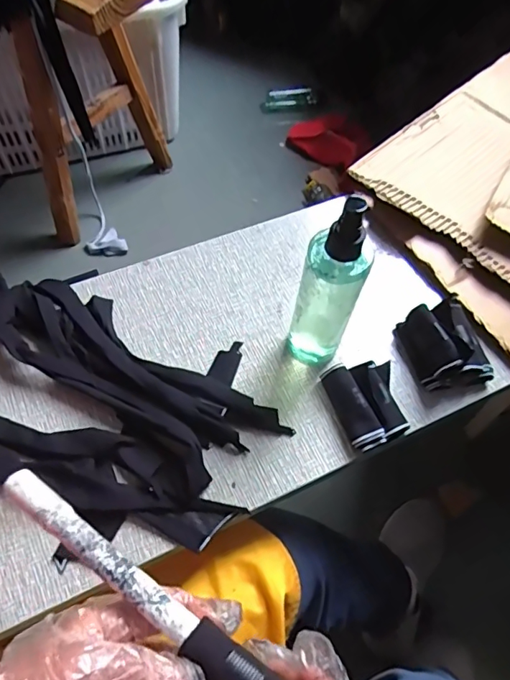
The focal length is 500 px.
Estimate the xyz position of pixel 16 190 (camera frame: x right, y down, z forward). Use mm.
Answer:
(-582, -364, 1217)

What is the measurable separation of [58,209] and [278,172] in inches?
23.98

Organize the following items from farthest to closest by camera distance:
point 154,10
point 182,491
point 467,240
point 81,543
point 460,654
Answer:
point 154,10, point 460,654, point 467,240, point 182,491, point 81,543

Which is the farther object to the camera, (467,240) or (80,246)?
(80,246)

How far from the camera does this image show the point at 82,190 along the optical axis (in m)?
1.286

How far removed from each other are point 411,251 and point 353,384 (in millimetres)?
193

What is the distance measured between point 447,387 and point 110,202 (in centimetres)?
102.5

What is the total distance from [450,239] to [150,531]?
1.391ft

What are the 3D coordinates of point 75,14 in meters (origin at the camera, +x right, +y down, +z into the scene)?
(-0.257, -0.465, 0.711)

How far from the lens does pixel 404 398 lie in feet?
1.520

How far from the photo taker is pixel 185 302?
0.505 meters

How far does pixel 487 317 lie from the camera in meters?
0.510

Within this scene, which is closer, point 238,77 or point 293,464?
point 293,464

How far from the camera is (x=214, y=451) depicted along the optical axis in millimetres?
431

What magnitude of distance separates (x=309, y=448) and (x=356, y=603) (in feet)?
0.838

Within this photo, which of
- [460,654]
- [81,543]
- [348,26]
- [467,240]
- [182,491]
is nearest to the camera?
[81,543]

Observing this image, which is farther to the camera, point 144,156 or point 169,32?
point 144,156

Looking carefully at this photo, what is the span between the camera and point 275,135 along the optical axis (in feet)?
4.647

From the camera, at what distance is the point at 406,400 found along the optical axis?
46.3 cm

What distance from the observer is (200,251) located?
541 millimetres

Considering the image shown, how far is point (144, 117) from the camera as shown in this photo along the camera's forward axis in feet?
3.789

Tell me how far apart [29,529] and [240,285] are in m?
0.293

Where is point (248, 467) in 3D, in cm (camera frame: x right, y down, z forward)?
(-0.5, 10.9, 42.6)
